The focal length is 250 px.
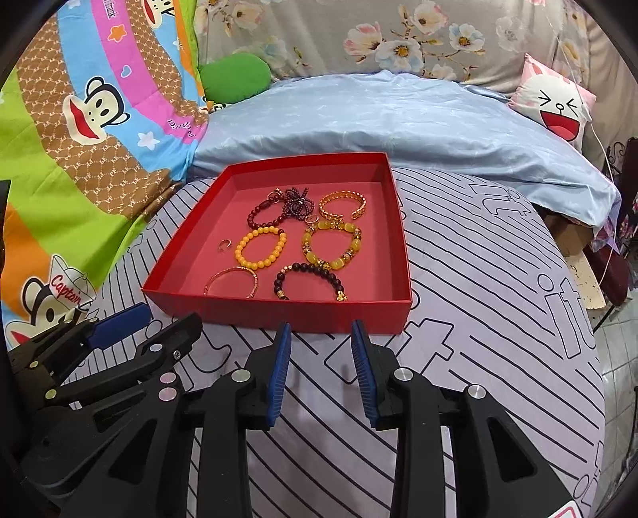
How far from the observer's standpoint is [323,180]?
34.8 centimetres

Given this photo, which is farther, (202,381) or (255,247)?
(255,247)

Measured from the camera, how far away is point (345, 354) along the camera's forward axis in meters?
0.187

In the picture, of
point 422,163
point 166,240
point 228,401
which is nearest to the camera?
point 228,401

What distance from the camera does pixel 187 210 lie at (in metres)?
0.371

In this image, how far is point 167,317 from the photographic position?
233 millimetres

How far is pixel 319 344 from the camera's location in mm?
196

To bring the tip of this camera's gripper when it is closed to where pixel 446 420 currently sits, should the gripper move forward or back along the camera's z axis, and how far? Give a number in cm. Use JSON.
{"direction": "back", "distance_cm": 6.6}

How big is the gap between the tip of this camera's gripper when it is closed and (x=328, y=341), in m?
0.071

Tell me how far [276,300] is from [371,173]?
24.8cm

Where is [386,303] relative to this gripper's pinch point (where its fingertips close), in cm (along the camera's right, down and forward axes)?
(4.2, -1.4, 2.7)

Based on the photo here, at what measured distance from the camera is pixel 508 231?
247 millimetres

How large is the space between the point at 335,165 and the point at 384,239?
5.54 inches

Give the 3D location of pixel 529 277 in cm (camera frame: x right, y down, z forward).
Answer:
(23.0, 1.0, 19.9)

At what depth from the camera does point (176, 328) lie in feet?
0.385

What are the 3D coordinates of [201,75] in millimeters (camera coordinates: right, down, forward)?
(-507, -826, 724)

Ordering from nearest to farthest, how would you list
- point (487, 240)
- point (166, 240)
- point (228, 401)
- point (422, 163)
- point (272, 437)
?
point (228, 401), point (272, 437), point (487, 240), point (166, 240), point (422, 163)

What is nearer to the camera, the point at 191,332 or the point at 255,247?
the point at 191,332

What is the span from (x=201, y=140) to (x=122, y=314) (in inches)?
22.10

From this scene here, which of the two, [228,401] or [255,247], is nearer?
[228,401]

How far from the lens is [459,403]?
0.212 feet

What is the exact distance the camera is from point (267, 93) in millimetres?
843

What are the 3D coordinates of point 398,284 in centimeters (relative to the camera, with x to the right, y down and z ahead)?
(6.9, 1.4, 20.9)

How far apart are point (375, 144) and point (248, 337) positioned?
39.7 cm

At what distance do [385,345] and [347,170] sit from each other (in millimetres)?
247

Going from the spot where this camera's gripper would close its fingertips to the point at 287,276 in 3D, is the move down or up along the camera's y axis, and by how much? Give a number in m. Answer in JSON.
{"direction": "up", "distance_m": 0.028}

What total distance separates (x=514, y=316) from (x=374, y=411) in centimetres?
19.8
